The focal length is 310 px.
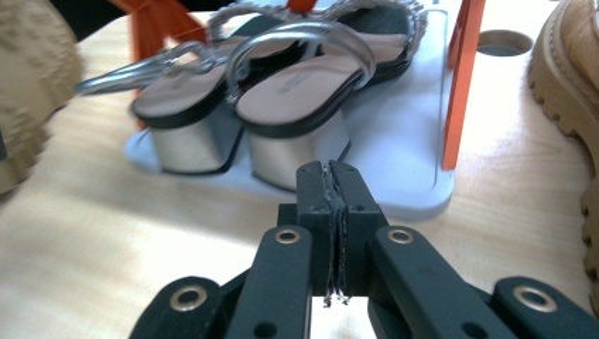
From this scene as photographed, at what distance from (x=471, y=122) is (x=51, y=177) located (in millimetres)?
330

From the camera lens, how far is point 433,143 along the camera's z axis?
194 mm

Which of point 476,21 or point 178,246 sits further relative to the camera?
point 178,246

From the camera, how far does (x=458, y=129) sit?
169 mm

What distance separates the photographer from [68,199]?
0.231 metres

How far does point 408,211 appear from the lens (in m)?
0.167

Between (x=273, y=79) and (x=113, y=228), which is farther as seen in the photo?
(x=113, y=228)

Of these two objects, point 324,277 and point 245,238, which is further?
point 245,238

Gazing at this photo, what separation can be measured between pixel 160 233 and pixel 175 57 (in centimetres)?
10.9

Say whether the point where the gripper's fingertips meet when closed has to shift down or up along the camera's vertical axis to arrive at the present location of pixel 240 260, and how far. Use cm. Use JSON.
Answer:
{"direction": "down", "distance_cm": 4.5}

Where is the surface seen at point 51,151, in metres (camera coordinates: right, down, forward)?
(-0.225, -0.016, 0.278)

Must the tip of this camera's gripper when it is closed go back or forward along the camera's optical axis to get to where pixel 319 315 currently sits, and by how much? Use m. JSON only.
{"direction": "forward", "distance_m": 0.034}

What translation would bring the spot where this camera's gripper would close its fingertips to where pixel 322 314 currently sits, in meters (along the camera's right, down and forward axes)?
(0.003, 0.063, 0.035)

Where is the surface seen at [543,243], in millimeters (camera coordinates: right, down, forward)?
(121, 37, 151)

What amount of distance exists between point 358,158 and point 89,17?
0.583 meters

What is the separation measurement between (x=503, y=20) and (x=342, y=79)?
0.236 meters

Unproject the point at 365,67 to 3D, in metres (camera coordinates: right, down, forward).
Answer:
(0.036, -0.056, 0.168)

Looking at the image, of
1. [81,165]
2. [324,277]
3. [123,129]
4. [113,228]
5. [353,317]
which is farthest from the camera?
[123,129]

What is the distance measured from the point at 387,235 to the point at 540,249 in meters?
0.130

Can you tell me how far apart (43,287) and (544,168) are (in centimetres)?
30.7

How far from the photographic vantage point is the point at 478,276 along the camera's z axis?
5.77 inches

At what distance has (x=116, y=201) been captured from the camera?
0.725 feet

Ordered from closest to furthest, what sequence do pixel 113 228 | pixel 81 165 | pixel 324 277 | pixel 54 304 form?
1. pixel 324 277
2. pixel 54 304
3. pixel 113 228
4. pixel 81 165

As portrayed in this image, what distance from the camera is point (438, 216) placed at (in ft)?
0.560

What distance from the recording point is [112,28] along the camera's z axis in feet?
1.543

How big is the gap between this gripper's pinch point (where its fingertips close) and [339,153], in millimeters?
79

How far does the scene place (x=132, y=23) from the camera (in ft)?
0.777
